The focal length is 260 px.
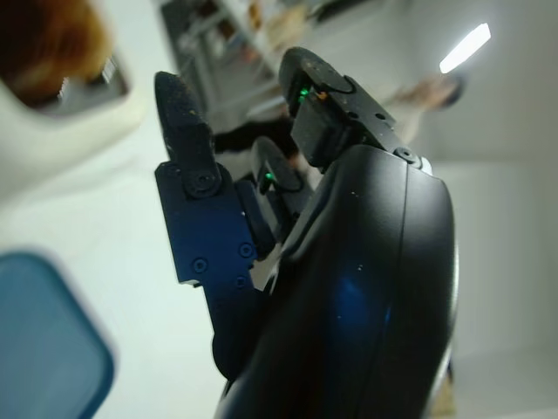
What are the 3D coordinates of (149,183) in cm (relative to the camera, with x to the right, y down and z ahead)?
(-18.9, -3.3, 41.0)

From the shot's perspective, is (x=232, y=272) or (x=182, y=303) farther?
(x=182, y=303)

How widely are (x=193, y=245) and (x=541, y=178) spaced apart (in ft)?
13.116

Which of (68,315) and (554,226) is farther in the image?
(554,226)

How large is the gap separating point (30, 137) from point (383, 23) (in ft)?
14.767

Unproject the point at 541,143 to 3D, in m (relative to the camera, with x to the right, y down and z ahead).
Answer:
(2.853, -0.644, 2.663)

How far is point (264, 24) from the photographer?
1839 millimetres

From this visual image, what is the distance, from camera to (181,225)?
0.239 ft

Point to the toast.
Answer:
(43, 39)

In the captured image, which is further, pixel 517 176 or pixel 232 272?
pixel 517 176

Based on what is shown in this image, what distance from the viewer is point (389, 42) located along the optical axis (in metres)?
3.534

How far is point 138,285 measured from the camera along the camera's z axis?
13.57 inches

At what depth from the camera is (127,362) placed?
0.992 ft

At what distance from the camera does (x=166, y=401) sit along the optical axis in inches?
13.34

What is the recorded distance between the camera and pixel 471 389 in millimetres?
2978

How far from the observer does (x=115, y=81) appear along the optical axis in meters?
0.176

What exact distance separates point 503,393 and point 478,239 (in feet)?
5.669

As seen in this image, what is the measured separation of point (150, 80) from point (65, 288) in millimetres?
362
